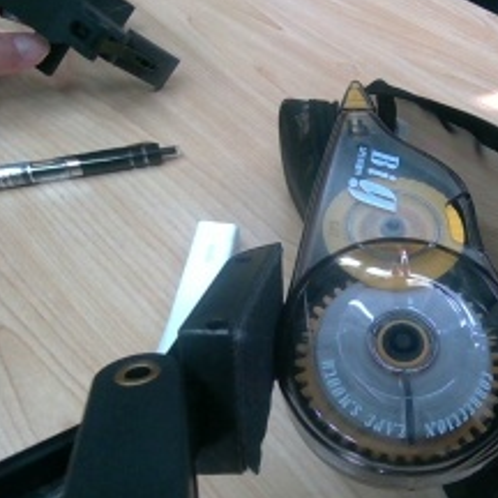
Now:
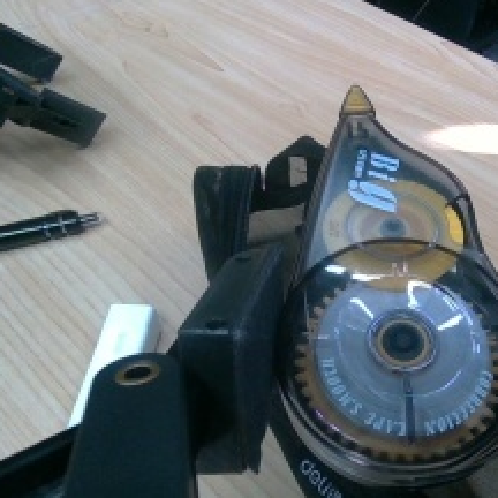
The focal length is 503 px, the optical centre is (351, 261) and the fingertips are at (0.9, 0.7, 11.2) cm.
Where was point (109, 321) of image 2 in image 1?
[199, 235]
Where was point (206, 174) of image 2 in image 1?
[291, 105]
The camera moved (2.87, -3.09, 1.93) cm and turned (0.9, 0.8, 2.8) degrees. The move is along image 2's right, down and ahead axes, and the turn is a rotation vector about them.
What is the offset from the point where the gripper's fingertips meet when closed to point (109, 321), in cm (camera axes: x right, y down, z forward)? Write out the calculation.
Match in image 1: (199, 235)
Lens distortion: small
Without the rotation = (199, 235) rotated by (-0.9, -0.8, -2.8) degrees = (190, 250)
Parallax in x = 190 - 109 = 81 px
Pixels from centre = 190 - 351 = -161 px
Depth = (focal length × move right - pixels from centre × move ahead) / parallax = (503 × 2.87 - (-161) × 1.93) / 81 = (1443.61 - (-310.73)) / 81 = 1754.34 / 81 = 21.7 cm
Right of the camera = (x - centre x) × depth / focal length = (109 - 351) × 21.7 / 503 = -10.4 cm
Down from the camera = (y - centre y) × depth / focal length = (321 - 261) × 21.7 / 503 = 2.6 cm
From the fingertips = (right, down, depth) - fingertips = (-10.4, 2.6, 21.7) - (0.9, 0.7, 11.2) = (-11.3, 1.9, 10.5) cm
Between the fingers? no
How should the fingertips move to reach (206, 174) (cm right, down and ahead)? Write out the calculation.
Match in image 1: (291, 105)
Lens distortion: small
Without the rotation = (291, 105) rotated by (-0.9, -0.8, -2.8) degrees = (277, 117)
Parallax in x = 277 - 206 = 71 px
Pixels from centre = 277 - 351 = -74 px
Depth = (focal length × move right - pixels from centre × move ahead) / parallax = (503 × 2.87 - (-74) × 1.93) / 71 = (1443.61 - (-142.82)) / 71 = 1586.43 / 71 = 22.3 cm
Right of the camera = (x - centre x) × depth / focal length = (206 - 351) × 22.3 / 503 = -6.4 cm
Down from the camera = (y - centre y) × depth / focal length = (174 - 261) × 22.3 / 503 = -3.9 cm
From the fingertips = (right, down, depth) - fingertips = (-6.4, -3.9, 22.3) - (0.9, 0.7, 11.2) = (-7.3, -4.6, 11.1) cm
Between the fingers? no
